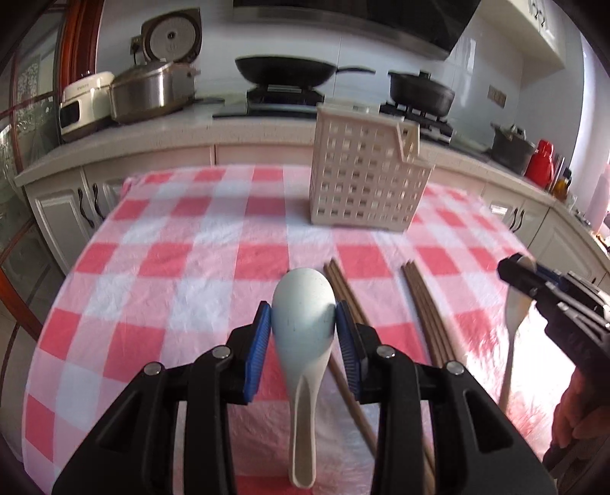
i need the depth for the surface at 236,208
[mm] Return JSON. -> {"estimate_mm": 320}
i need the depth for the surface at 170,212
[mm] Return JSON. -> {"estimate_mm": 300}
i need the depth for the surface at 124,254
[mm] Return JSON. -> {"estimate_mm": 226}
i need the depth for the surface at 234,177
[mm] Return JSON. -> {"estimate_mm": 399}
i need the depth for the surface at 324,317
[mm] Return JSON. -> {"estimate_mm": 111}
